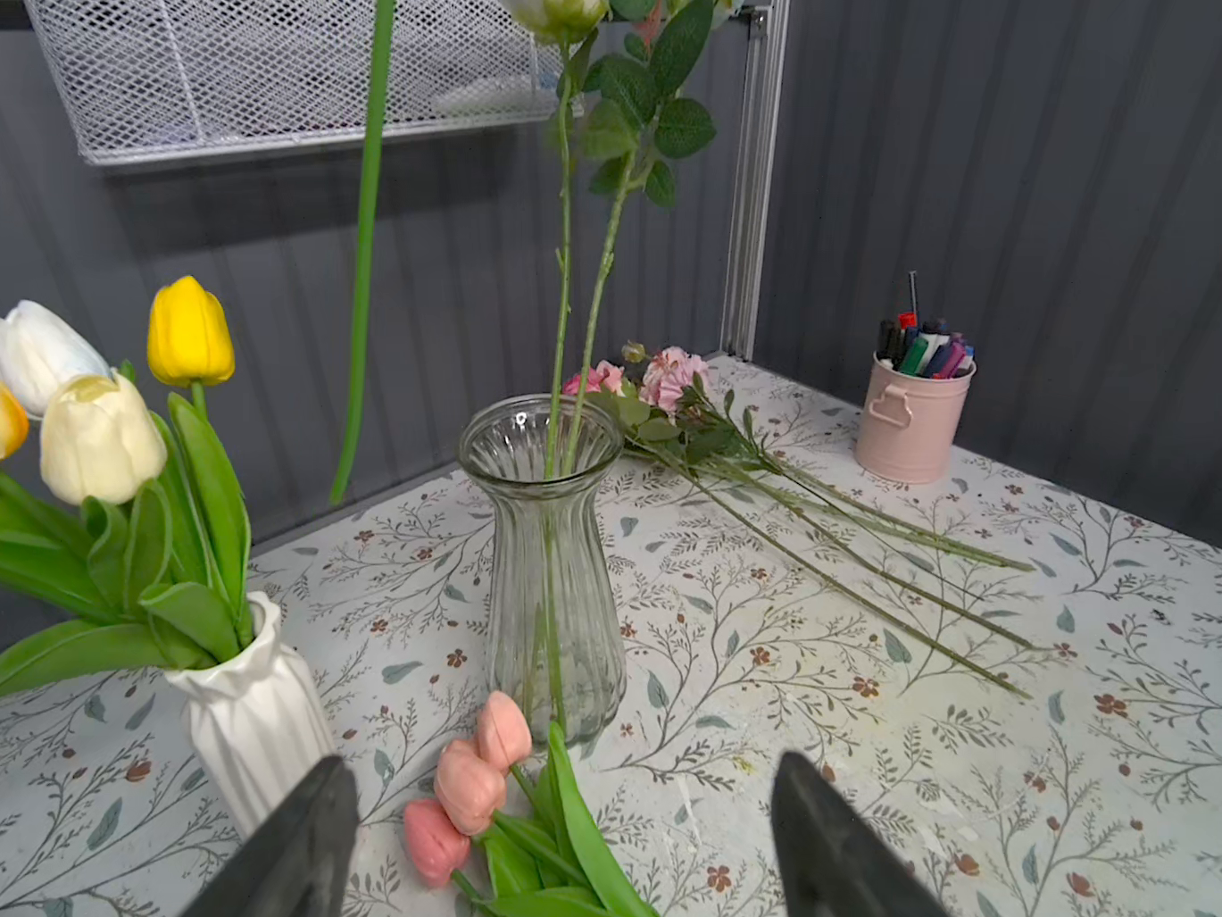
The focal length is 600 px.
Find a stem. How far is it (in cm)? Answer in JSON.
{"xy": [625, 177], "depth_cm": 35.8}
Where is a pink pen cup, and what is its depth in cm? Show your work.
Location: (910, 411)
Opposite edges: (899, 481), (922, 379)
Span in the image = √((922 − 899)² + (481 − 379)²) = 105 px
Physical span ≈ 10.9 cm
Depth = focal length × physical span / span in the image = 600 × 10.9 / 105 = 62.3 cm
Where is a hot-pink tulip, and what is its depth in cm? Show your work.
Location: (470, 790)
Opposite edges: (439, 760), (492, 814)
Span in the image = √((492 − 439)² + (814 − 760)²) = 76 px
Physical span ≈ 4.2 cm
Depth = focal length × physical span / span in the image = 600 × 4.2 / 76 = 33.2 cm
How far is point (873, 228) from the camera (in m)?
0.770
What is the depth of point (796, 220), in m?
0.851
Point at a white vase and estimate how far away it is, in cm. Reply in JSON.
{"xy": [256, 712], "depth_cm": 28.0}
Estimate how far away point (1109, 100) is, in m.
0.559
